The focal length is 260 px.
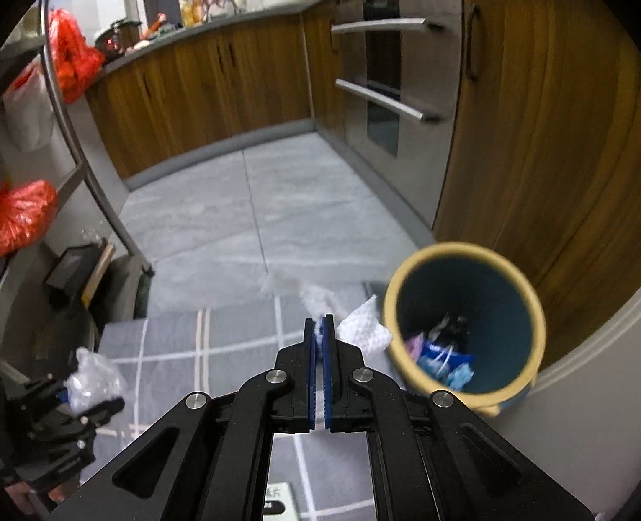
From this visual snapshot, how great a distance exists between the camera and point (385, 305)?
326mm

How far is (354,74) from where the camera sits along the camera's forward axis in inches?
27.42

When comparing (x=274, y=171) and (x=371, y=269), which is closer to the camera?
(x=371, y=269)

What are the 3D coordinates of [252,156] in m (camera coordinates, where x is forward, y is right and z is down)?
(1.265, -0.361, -0.553)

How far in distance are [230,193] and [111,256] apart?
599 mm

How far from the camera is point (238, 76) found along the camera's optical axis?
3.360 feet

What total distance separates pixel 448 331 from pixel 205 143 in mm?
1431

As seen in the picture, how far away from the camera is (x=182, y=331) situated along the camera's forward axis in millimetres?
360

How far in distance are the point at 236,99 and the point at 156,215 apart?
0.72 m

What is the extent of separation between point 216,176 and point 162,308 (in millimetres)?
756

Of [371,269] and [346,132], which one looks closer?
[371,269]

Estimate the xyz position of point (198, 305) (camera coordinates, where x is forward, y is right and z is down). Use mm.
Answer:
(672, -350, 127)

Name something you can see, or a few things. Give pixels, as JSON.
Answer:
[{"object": "white paper towel", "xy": [363, 330]}]

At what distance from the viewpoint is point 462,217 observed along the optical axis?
490 mm

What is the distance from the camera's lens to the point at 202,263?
2.562ft

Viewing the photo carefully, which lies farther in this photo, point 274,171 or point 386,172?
point 274,171

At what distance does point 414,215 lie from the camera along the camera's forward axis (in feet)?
2.28

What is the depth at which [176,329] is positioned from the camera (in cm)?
36.1
